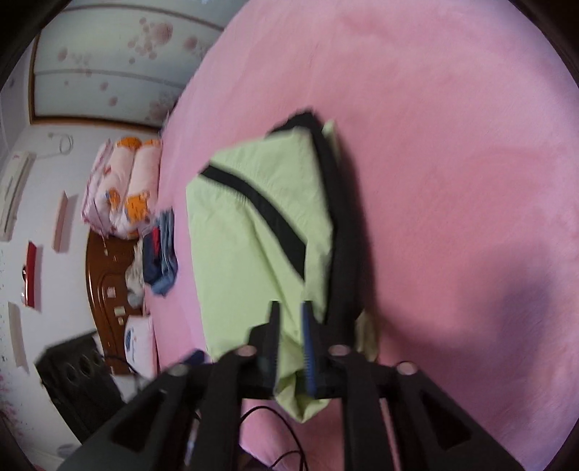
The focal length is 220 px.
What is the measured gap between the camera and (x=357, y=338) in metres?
0.15

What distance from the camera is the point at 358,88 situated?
6.43 inches

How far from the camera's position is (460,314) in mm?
106

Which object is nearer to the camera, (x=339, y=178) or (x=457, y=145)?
(x=457, y=145)

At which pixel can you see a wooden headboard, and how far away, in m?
(105, 290), 1.188 m

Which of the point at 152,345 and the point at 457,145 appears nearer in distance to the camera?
the point at 457,145

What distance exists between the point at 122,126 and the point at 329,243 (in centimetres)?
270.0

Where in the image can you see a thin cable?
[289, 427]

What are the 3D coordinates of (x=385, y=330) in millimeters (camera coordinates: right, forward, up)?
(69, 145, -60)

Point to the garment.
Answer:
[246,253]

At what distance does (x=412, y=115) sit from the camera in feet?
0.42

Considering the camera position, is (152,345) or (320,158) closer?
(320,158)

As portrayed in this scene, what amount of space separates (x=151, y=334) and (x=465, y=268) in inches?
54.59

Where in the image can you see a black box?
(79, 373)

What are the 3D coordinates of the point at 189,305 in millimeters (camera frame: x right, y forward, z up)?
(-274, 538, -153)

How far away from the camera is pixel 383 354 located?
0.14 m

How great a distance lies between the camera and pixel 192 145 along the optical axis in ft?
2.00

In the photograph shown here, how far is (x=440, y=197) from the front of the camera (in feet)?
0.39

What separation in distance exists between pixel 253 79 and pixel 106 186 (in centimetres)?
125.0

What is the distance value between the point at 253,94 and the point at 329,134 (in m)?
0.24

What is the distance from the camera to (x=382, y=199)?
150 mm
